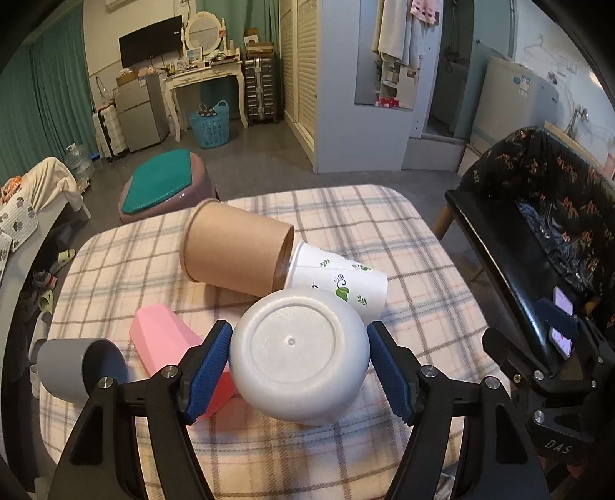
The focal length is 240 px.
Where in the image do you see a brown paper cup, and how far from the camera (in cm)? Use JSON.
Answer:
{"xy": [235, 254], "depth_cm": 19.4}

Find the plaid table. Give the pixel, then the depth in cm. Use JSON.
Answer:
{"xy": [415, 246], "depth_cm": 28.7}

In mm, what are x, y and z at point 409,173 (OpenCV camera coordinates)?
(784, -640, 1460)

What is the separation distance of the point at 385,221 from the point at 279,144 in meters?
1.691

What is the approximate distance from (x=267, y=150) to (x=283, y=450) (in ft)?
5.963

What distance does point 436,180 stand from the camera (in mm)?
1429

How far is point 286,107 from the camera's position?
201.3 cm

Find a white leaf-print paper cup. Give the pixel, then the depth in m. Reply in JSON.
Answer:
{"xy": [338, 283], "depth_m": 0.183}

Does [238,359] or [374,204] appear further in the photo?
[374,204]

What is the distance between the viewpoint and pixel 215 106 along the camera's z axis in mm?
1667

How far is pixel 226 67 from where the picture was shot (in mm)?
1518

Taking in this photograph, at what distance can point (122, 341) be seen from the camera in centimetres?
20.4

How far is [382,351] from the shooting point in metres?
0.088

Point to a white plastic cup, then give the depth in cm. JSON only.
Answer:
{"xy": [298, 356], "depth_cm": 9.2}

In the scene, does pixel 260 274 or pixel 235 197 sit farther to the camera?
pixel 235 197

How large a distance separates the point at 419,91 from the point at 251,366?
5.267 ft

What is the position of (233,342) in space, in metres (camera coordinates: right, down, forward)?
(-0.029, 0.035, 0.099)

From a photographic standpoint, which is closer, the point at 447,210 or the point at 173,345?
the point at 173,345

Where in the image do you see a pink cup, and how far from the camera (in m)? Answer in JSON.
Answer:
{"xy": [169, 346], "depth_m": 0.150}

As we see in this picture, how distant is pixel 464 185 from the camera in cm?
65.2

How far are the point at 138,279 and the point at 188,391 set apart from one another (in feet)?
0.858

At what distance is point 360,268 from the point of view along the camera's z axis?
195mm

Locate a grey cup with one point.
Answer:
[77, 369]
